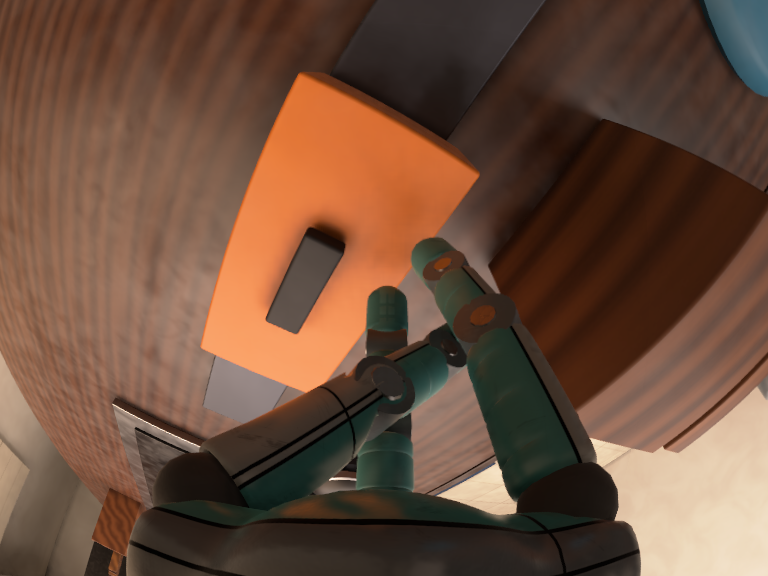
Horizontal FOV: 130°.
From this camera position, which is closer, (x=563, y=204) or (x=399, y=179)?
(x=399, y=179)

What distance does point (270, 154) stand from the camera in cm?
13.1

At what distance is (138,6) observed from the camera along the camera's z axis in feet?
0.411

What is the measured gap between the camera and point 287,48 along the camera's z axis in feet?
0.519

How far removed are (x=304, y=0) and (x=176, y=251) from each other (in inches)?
8.14

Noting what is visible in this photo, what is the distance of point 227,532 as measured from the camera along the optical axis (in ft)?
0.104

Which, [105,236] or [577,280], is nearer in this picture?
[577,280]

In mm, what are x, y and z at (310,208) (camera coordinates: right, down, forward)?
(-33, -36, 147)

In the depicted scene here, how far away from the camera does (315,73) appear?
128 mm

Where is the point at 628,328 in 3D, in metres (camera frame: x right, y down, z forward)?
(0.103, 0.017, 0.116)

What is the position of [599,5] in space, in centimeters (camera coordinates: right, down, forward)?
(13.7, -17.9, 12.9)

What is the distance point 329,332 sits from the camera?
0.190m

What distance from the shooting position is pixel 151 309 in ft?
0.899

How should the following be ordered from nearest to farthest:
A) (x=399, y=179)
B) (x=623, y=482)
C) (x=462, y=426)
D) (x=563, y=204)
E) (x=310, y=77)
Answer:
(x=310, y=77)
(x=399, y=179)
(x=563, y=204)
(x=462, y=426)
(x=623, y=482)

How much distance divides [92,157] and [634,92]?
0.408 m

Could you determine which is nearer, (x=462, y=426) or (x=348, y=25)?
(x=348, y=25)

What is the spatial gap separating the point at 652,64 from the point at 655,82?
0.014 metres

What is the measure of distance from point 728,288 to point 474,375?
0.119 metres

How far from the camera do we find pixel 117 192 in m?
0.205

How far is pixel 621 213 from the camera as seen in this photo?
0.141m

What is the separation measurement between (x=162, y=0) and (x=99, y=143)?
0.119 meters

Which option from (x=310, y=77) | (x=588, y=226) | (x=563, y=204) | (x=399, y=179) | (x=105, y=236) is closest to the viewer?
(x=310, y=77)

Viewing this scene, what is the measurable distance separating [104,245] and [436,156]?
0.962 ft
